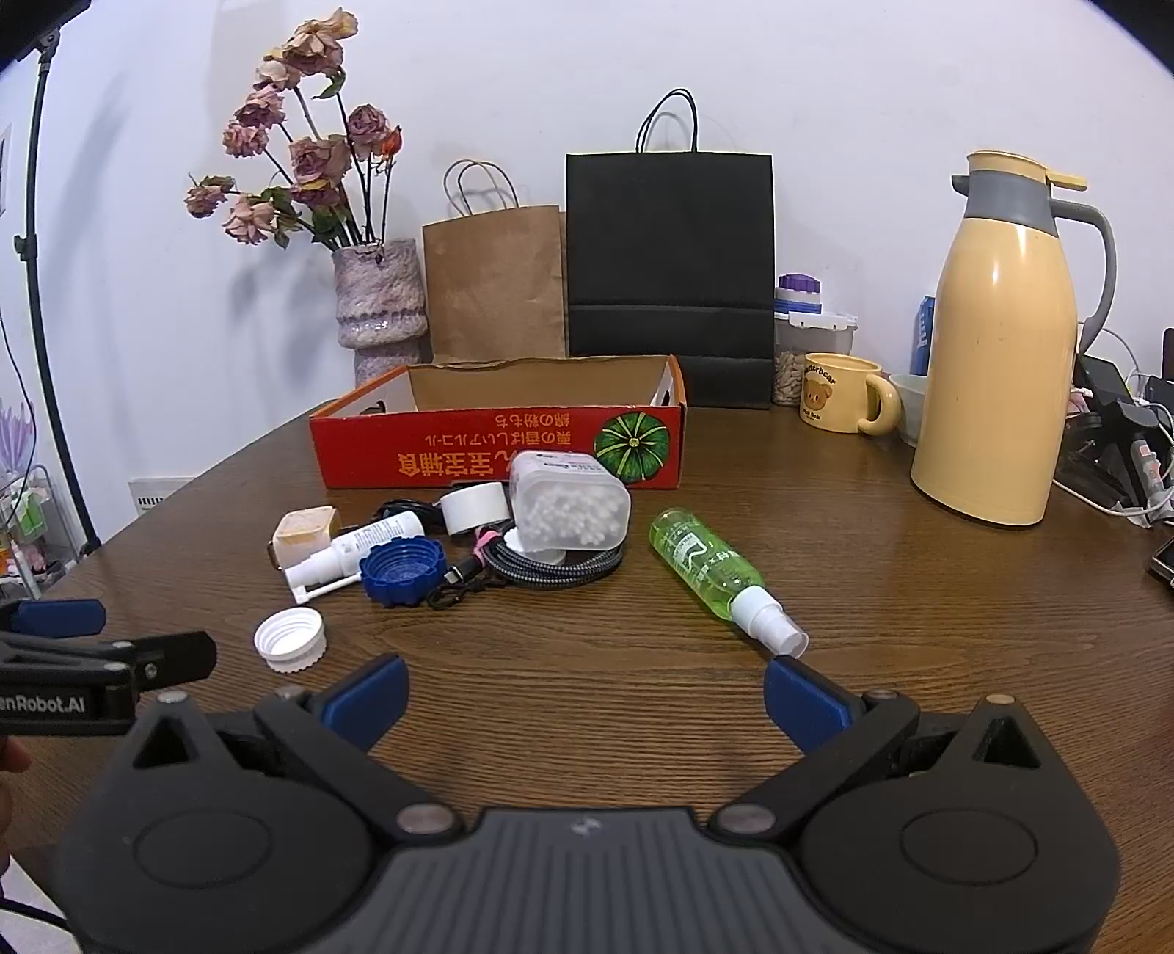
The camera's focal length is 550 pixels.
Prompt: Would a ruler show the green bottle at pixel (723,577) as wider than 0.043 m? True or false?
Response: false

Prompt: What's farther from the viewpoint: the vase at pixel (376,279) or the white cap at pixel (756,610)? Reply in plain English.
Response: The vase is the more distant one.

Prompt: Is the red box at pixel (425,425) farther from the camera than the green bottle at pixel (723,577), or is it the other way around? Reply in plain English.
Response: My answer is the red box.

